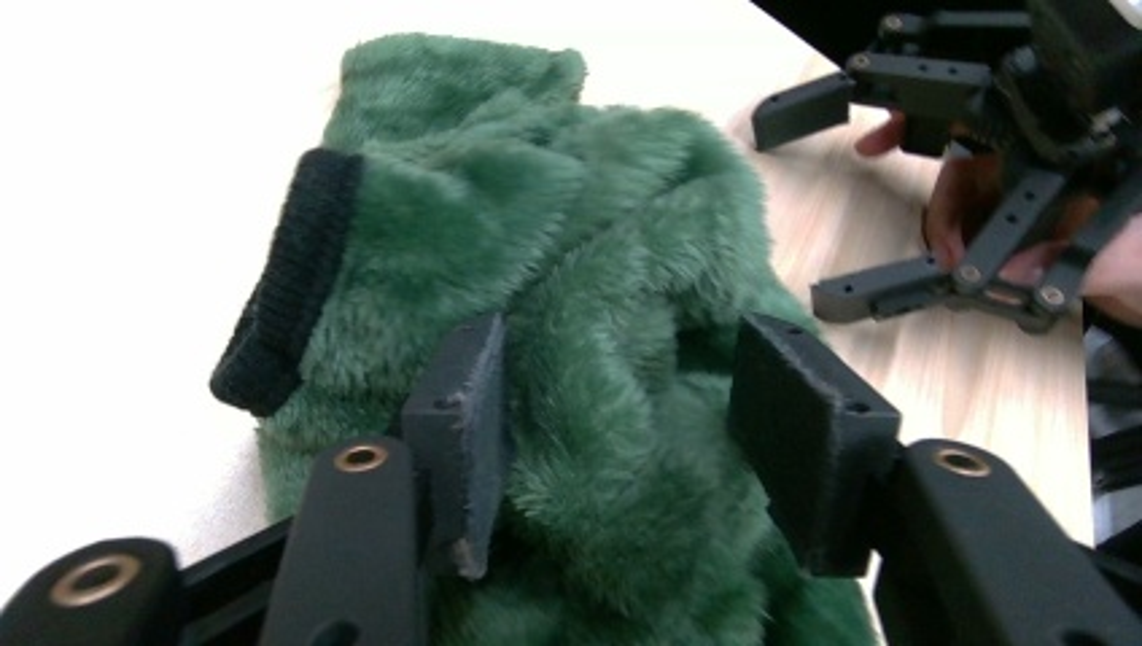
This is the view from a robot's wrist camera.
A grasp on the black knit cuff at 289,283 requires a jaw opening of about 1.0 centimeters.
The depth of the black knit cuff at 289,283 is 9.5 centimeters.
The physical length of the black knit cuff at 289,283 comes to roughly 4.6 centimeters.
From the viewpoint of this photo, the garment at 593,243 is 10.7 centimeters away.
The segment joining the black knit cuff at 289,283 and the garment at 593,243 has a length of 5.2 centimeters.
